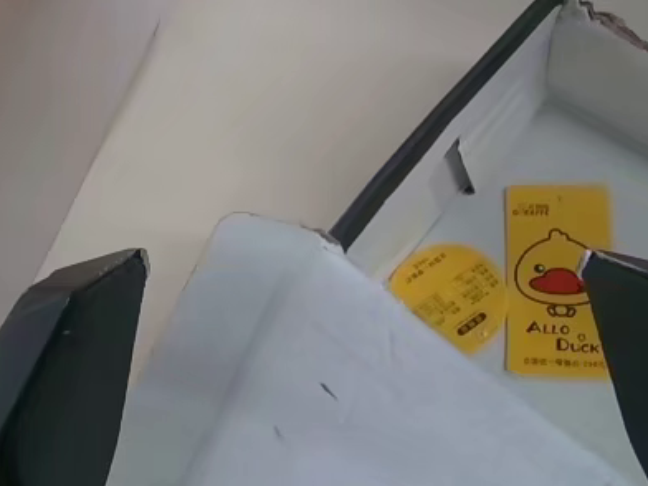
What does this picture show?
An open box with a white interior sits on a pale surface, with printed cards lying inside it and dark gripper fingers at the edges of the view.
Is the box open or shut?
The box is open.
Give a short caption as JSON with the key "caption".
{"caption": "Two yellow tags, one with a cartoon duck, inside an open box"}
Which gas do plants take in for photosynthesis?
Carbon dioxide
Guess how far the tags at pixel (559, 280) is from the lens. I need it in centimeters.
24.4
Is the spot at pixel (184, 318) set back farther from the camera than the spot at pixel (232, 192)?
nope
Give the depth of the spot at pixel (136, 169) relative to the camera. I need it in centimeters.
29.9
